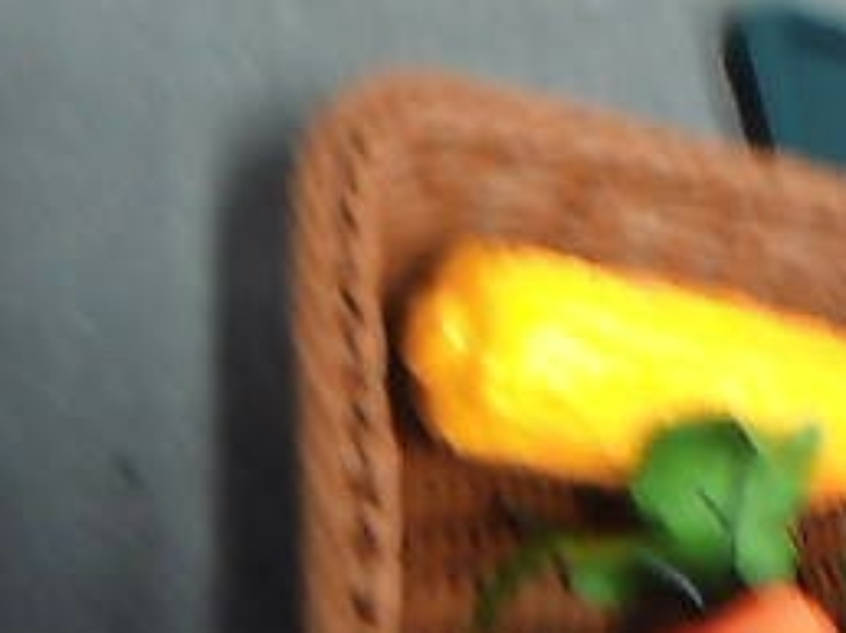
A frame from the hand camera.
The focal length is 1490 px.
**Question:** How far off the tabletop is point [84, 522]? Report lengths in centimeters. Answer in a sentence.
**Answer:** Its height is 0 cm.

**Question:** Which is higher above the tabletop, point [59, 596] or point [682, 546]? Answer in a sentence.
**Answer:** Point [682, 546] is higher.

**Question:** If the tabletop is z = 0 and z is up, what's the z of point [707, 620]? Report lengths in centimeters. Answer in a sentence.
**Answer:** Its height is 4 cm.

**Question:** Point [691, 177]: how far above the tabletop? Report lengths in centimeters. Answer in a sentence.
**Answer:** It's 6 cm up.

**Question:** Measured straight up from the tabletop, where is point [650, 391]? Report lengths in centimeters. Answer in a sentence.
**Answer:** It's 6 cm up.

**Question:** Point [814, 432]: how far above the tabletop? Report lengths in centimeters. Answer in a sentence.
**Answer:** Its height is 5 cm.

